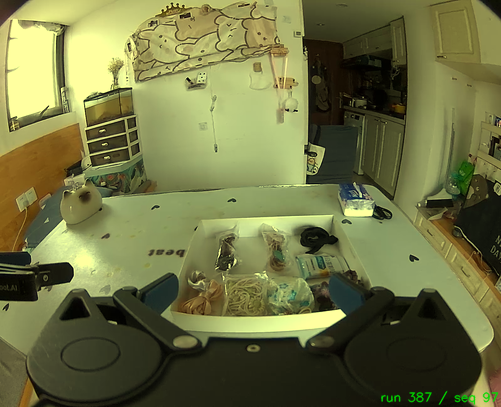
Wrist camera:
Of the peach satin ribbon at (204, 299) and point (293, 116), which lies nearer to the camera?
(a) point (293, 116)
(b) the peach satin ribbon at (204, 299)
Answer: b
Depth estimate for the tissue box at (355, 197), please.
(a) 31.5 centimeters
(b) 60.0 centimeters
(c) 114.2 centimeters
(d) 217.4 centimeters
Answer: b
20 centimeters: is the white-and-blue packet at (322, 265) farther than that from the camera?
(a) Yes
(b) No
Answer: a
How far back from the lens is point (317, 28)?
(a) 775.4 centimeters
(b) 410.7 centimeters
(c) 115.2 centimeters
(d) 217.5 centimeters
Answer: d
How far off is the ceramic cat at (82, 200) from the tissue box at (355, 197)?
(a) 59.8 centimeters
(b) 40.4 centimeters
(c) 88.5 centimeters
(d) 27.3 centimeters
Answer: c
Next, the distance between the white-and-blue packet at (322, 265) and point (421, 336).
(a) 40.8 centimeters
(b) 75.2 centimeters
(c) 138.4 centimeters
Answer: a
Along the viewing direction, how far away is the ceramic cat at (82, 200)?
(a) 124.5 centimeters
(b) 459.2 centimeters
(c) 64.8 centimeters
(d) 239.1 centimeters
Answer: c
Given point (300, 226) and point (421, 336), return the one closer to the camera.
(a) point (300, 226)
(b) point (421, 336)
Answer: b
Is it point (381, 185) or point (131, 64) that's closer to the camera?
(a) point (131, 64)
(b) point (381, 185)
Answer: a
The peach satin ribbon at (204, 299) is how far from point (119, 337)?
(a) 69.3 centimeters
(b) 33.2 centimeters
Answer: b
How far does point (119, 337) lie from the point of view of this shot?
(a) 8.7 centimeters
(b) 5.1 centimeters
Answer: b
